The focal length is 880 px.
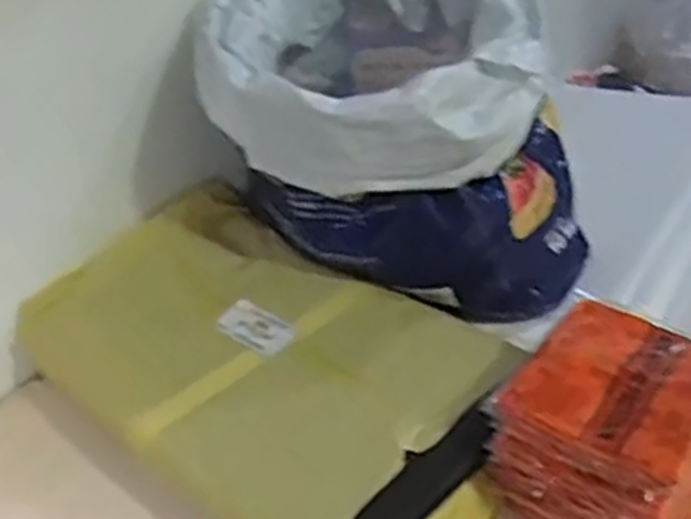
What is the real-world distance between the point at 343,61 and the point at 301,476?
485mm

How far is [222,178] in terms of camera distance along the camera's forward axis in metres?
0.910

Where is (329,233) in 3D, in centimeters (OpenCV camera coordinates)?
(-1.4, -2.3, 78.0)

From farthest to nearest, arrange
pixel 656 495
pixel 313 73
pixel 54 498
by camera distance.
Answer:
pixel 313 73, pixel 54 498, pixel 656 495

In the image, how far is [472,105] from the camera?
68.2cm

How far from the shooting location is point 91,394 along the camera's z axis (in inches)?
29.18

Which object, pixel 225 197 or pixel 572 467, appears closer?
pixel 572 467

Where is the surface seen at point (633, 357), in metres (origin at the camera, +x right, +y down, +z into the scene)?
(0.204, 0.069, 0.623)

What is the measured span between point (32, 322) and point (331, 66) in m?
0.425

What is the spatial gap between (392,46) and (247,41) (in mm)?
227

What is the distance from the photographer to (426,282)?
0.791 meters

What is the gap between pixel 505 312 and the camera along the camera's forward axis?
79.8 cm

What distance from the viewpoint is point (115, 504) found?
726mm

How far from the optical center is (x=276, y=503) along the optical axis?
652 millimetres

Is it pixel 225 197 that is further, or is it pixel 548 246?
pixel 225 197

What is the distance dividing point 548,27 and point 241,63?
954mm

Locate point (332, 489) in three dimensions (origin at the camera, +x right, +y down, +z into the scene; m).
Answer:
(-0.009, 0.168, 0.652)

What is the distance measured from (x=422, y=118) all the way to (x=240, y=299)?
261mm

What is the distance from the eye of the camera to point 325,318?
77.3 centimetres

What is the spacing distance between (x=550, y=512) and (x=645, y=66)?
1135 millimetres

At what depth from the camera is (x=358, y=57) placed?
3.222 ft

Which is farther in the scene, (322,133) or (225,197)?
(225,197)

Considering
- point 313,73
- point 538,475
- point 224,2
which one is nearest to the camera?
point 538,475
